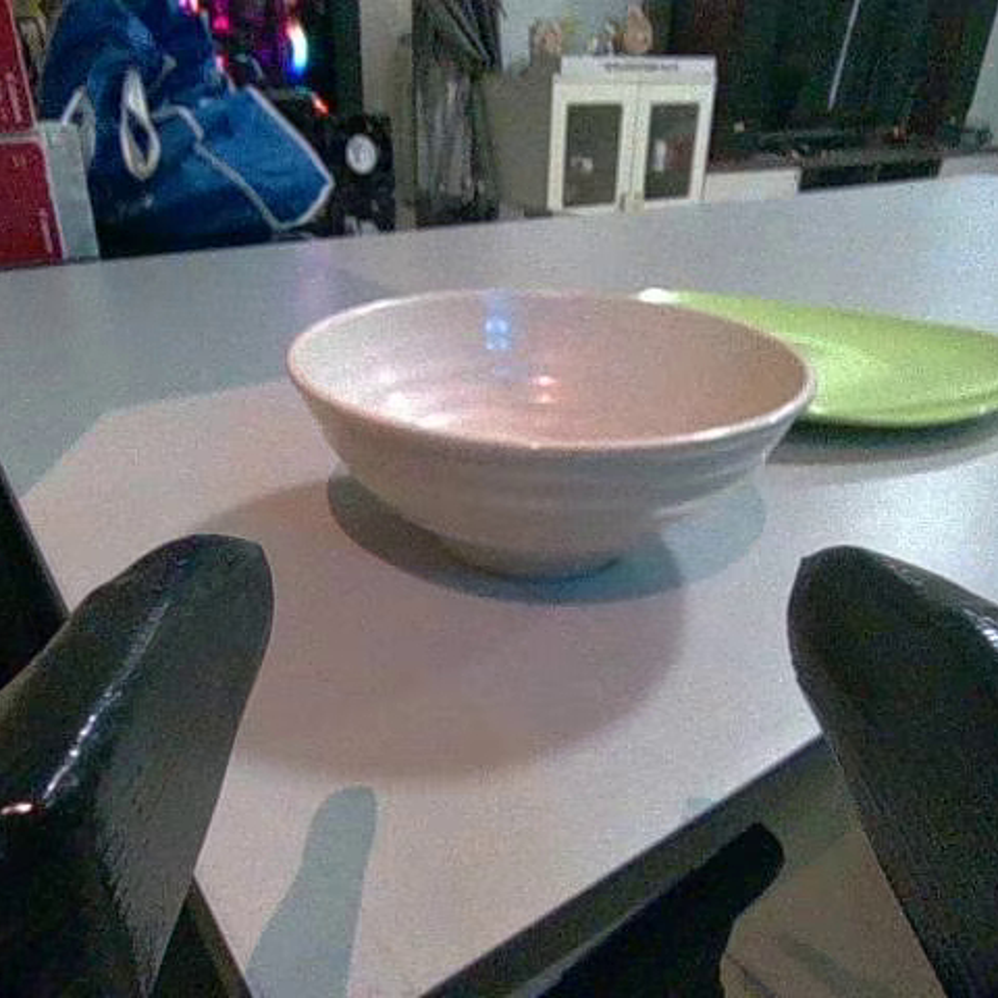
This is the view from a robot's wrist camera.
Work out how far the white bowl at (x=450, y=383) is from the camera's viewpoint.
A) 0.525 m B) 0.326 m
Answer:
B
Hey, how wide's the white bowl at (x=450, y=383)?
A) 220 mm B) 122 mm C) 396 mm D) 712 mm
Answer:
B
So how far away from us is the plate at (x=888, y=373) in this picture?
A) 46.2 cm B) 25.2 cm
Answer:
A
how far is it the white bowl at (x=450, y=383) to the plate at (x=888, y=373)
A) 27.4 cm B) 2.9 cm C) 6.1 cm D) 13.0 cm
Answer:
A
